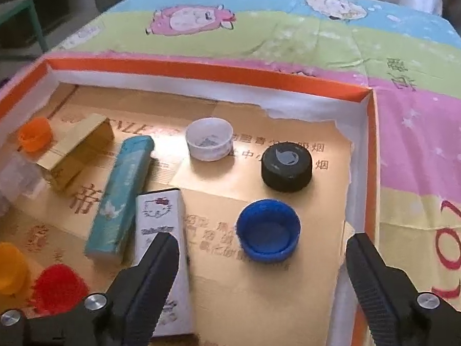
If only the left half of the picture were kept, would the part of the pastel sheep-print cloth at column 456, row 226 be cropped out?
Yes
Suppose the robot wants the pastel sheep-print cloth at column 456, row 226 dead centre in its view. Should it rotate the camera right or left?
Right
